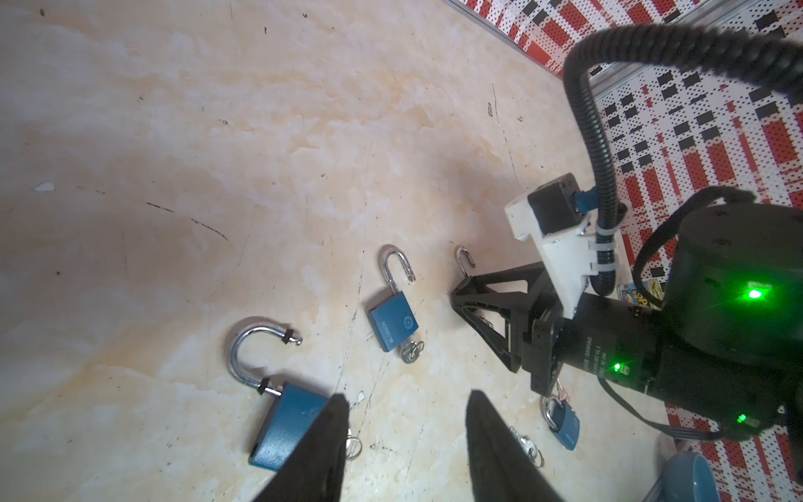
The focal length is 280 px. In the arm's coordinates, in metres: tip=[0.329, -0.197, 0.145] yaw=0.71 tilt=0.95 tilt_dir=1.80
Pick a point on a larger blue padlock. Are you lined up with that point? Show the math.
Larger blue padlock: at (297, 406)
Going straight down, the gripper lands at: (300, 382)
Gap right in the picture ≈ -0.004 m
Gap up in the picture ≈ -0.012 m
Picture right, in the arm's axes = (cos(yaw), sin(yaw)) = (cos(0.71), sin(0.71)) = (0.758, 0.652)
Picture up, in the arm's axes = (-sin(yaw), cos(yaw)) = (-0.652, 0.758)
Move = gap right * picture right + gap up * picture up = -0.004 * (0.758, 0.652) + (-0.012) * (-0.652, 0.758) = (0.005, -0.012) m
Goal = tip + move = (0.329, -0.197) + (0.005, -0.012) = (0.334, -0.209) m
Length of the move = sqrt(0.005^2 + (-0.012)^2) = 0.013 m
Lined up (within 0.02 m)? 0.013 < 0.02, so yes
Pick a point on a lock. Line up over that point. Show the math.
Lock: at (391, 316)
Going straight down, the gripper lands at: (300, 382)
Gap right in the picture ≈ 0.065 m
Gap up in the picture ≈ 0.045 m
Picture right, in the arm's axes = (cos(yaw), sin(yaw)) = (cos(0.71), sin(0.71)) = (0.758, 0.652)
Picture up, in the arm's axes = (-sin(yaw), cos(yaw)) = (-0.652, 0.758)
Move = gap right * picture right + gap up * picture up = 0.065 * (0.758, 0.652) + 0.045 * (-0.652, 0.758) = (0.020, 0.076) m
Goal = tip + move = (0.329, -0.197) + (0.020, 0.076) = (0.349, -0.121) m
Length of the move = sqrt(0.020^2 + 0.076^2) = 0.079 m
Lined up to begin with (within 0.02 m)? 0.079 >= 0.02, so no
